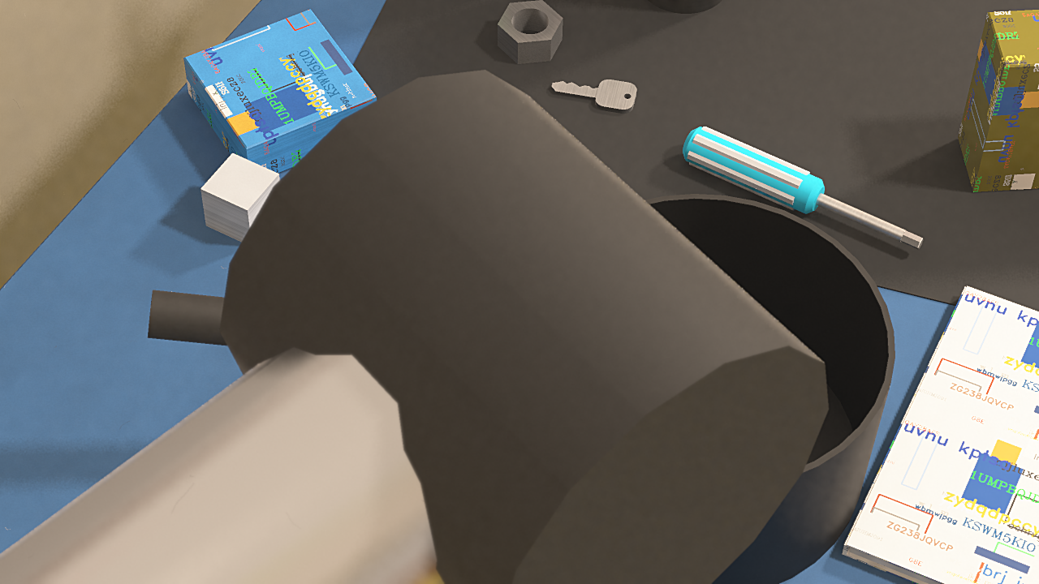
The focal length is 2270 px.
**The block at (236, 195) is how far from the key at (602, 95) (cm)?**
21.7

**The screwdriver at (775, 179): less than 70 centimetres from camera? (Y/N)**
N

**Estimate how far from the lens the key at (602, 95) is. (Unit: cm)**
124.8

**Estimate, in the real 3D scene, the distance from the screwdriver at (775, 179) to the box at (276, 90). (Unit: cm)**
27.0

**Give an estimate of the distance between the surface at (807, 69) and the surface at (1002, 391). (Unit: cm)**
24.3

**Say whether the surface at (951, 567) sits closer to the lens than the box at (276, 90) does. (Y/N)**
Y

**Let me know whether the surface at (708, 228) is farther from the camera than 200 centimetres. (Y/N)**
N

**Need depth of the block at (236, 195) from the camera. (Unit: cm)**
116.6

